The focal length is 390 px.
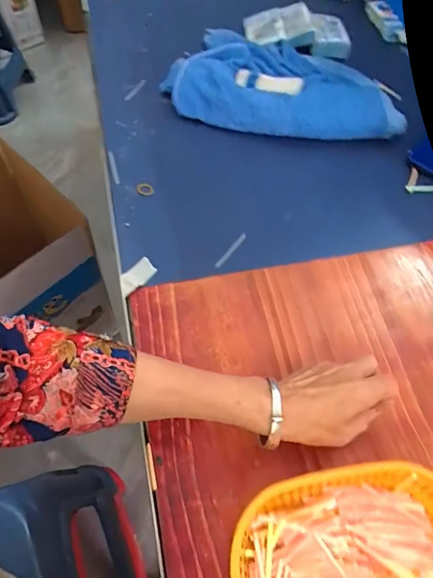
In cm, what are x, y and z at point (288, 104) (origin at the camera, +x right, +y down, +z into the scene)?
(11.0, -28.2, 59.2)

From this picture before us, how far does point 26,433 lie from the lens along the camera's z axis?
1.012ft

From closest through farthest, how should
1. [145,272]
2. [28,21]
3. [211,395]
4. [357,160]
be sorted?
[211,395], [145,272], [357,160], [28,21]

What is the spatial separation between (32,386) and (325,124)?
54.2 cm

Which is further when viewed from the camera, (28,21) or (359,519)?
(28,21)

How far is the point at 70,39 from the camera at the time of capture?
5.242 ft

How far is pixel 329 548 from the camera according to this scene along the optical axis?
0.991 ft

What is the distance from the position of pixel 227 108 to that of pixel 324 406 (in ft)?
1.508

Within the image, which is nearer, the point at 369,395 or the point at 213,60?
the point at 369,395

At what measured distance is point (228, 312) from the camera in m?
0.452

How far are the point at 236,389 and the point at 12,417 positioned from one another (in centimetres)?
16.8

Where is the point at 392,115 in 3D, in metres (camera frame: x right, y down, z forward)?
(0.273, -0.268, 0.598)

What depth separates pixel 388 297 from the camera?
47.9cm

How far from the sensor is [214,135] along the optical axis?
1.964 ft

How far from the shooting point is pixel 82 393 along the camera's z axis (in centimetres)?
29.1

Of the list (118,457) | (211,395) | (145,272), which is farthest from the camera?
(118,457)

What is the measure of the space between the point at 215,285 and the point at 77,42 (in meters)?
1.647

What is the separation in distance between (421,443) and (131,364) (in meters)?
0.310

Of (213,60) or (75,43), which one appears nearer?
(213,60)

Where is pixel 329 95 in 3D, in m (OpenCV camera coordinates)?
(0.179, -0.305, 0.607)

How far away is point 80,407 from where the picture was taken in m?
0.294

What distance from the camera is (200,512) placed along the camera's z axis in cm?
35.2

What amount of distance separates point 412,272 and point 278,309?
0.614 ft
